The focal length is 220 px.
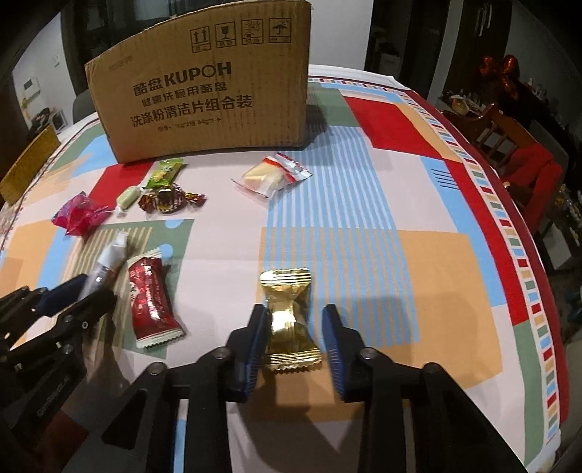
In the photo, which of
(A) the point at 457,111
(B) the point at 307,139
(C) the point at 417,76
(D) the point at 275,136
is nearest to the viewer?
(D) the point at 275,136

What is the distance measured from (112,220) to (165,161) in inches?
3.28

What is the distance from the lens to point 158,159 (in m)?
0.213

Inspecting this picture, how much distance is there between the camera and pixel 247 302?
0.131 meters

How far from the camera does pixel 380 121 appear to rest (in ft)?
0.877

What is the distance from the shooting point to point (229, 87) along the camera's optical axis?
0.149 metres

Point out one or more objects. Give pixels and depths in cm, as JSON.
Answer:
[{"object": "gold candy", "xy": [287, 283], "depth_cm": 13.0}]

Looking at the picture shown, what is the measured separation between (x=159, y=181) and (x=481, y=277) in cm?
29.7

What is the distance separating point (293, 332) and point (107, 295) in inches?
5.31

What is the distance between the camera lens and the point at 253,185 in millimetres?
170

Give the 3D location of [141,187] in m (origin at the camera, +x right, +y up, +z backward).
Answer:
(-0.156, 0.064, -0.185)

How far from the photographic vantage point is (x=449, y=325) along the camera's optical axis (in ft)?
0.396

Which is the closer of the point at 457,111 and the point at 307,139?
the point at 307,139

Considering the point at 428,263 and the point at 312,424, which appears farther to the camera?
the point at 428,263

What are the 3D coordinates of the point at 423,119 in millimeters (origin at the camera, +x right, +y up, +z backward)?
(226, 230, -296)

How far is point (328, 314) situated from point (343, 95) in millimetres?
379

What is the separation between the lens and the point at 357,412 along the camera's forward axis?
0.097 metres

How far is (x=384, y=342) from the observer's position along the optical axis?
0.118m
